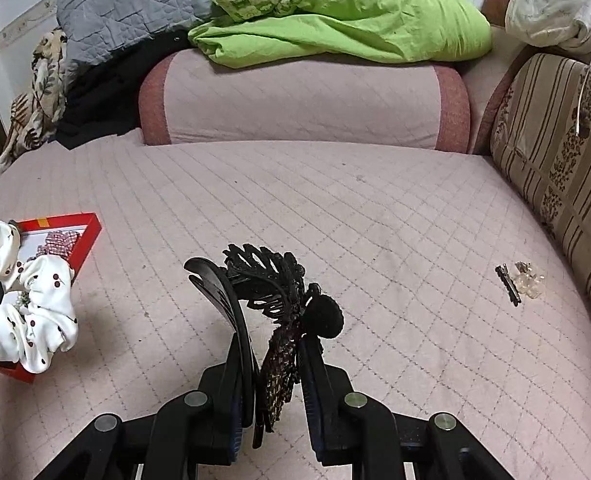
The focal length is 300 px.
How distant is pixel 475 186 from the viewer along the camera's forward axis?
49.5 centimetres

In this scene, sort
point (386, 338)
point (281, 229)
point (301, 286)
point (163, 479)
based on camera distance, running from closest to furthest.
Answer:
point (163, 479), point (301, 286), point (386, 338), point (281, 229)

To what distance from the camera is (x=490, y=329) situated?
10.65 inches

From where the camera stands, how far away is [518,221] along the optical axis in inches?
16.73

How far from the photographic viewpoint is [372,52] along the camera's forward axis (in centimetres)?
53.1

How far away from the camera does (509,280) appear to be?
1.045ft

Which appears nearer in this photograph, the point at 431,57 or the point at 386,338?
the point at 386,338

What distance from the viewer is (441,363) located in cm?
24.7

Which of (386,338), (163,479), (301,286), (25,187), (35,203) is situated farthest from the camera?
(25,187)

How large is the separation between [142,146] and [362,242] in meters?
0.56

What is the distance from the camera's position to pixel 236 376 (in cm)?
8.7

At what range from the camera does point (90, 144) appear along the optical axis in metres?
0.61

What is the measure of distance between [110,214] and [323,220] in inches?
13.33

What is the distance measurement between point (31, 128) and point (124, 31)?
41.1 centimetres

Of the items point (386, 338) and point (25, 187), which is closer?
point (386, 338)

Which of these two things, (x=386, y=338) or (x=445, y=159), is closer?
(x=386, y=338)

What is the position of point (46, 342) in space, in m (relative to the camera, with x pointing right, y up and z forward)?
(-0.148, -0.059, 0.123)

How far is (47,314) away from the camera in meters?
0.12

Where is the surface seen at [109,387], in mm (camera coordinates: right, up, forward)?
(-175, -138, 214)

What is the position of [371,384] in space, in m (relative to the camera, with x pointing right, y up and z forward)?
(0.070, -0.127, 0.237)

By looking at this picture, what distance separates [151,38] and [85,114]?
27.5cm

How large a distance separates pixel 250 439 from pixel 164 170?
482 millimetres

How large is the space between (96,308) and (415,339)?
354 mm
